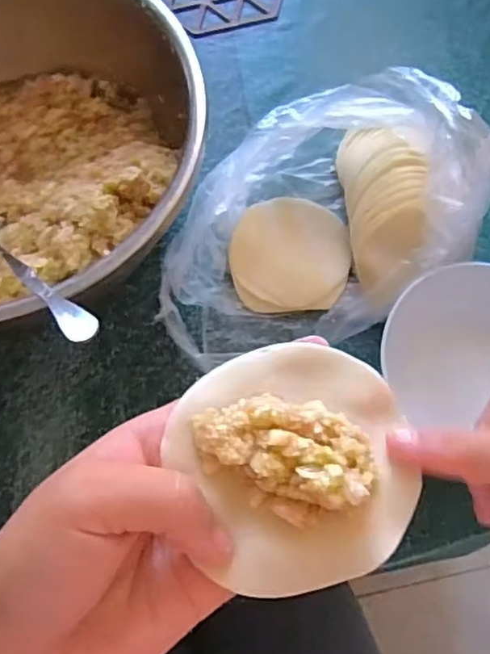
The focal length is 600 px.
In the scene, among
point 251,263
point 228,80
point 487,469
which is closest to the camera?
point 487,469

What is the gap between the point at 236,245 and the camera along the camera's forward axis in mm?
414

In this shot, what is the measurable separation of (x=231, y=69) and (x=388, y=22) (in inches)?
5.87

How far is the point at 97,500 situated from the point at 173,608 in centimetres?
5.0

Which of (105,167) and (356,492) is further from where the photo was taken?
(105,167)

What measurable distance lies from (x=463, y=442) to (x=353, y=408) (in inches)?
1.47

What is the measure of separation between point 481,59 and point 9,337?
16.78 inches

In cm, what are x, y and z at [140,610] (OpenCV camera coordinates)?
(-3.3, 9.0, 19.8)

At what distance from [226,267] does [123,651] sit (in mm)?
262

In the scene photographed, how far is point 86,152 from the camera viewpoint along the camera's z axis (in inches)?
16.59

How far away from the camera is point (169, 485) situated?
18.9cm

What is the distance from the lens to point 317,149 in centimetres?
45.4

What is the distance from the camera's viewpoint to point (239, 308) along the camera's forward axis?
1.372 feet

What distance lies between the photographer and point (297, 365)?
8.53 inches

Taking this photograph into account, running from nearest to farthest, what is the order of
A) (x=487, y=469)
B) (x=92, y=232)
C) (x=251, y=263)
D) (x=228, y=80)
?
(x=487, y=469)
(x=92, y=232)
(x=251, y=263)
(x=228, y=80)

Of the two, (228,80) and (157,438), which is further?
(228,80)

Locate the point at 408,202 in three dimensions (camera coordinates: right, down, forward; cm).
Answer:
(10.5, -8.0, 38.0)

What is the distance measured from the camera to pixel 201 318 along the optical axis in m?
0.41

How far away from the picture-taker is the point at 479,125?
0.917 feet

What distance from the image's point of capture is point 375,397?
0.21 m

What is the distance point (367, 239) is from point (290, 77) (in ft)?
0.59

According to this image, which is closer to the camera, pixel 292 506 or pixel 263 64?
pixel 292 506

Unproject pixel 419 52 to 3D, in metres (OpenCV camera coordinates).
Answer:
(0.145, -0.228, 0.489)
